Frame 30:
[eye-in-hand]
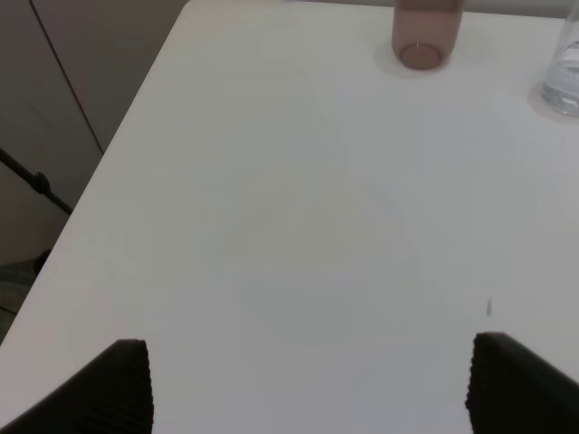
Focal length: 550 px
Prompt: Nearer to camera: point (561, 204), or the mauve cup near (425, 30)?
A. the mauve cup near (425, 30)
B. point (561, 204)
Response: B

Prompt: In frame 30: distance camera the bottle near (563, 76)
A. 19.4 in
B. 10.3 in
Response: A

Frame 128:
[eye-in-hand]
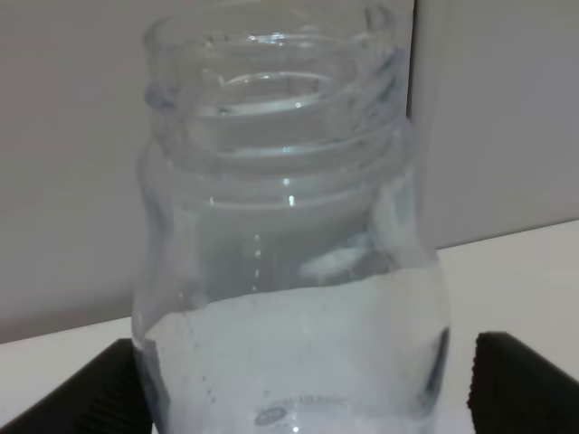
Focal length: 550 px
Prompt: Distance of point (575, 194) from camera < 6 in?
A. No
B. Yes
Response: A

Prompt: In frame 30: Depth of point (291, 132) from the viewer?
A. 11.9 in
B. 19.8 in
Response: B

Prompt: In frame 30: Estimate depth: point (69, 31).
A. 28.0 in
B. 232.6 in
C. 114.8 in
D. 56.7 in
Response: A

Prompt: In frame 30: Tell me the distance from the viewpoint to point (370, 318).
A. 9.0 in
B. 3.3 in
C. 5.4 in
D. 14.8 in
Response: D

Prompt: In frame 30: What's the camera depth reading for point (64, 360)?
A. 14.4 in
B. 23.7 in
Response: A

